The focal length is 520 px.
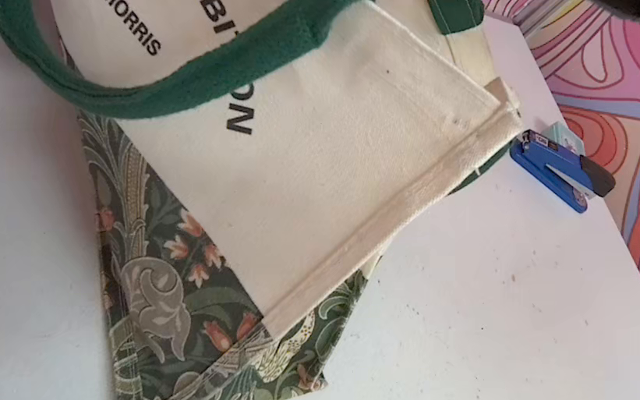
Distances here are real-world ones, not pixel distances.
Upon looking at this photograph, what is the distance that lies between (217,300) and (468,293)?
28.3 centimetres

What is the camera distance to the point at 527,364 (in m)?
0.480

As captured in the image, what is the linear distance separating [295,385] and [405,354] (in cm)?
10.6

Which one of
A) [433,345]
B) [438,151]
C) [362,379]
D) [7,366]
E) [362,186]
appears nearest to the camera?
[438,151]

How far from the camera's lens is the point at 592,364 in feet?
1.761

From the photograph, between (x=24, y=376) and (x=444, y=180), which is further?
(x=24, y=376)

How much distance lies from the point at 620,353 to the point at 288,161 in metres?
0.540

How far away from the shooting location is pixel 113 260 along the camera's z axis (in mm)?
326

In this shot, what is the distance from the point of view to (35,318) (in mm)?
298

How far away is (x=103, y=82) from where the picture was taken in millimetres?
267

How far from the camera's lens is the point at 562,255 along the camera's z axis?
0.600 m

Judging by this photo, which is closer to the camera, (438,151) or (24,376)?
(438,151)

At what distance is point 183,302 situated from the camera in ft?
0.924

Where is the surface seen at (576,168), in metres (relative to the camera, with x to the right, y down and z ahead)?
(0.332, -0.038, 0.628)

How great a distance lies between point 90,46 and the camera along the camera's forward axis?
265mm

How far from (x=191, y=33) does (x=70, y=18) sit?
0.069 meters

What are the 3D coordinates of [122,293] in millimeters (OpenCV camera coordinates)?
(-107, 50, 321)

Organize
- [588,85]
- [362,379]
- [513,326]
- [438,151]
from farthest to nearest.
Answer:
[588,85], [513,326], [362,379], [438,151]

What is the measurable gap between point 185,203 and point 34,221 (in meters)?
0.103

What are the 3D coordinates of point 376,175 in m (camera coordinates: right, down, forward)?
(0.026, -0.010, 0.221)

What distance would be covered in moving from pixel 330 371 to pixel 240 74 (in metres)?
0.235

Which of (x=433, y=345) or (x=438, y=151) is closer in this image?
(x=438, y=151)

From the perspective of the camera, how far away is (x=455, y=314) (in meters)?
0.459
